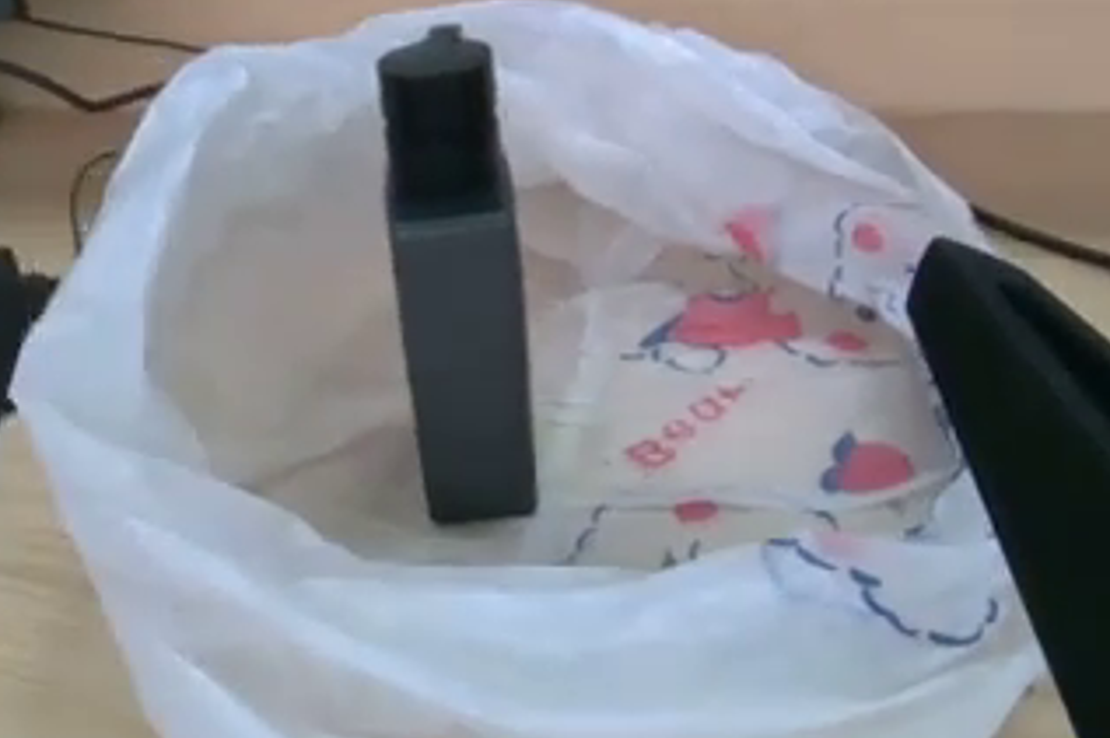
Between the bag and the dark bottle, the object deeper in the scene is the dark bottle.
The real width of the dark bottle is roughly 0.03 meters.
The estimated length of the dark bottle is 0.14 meters.
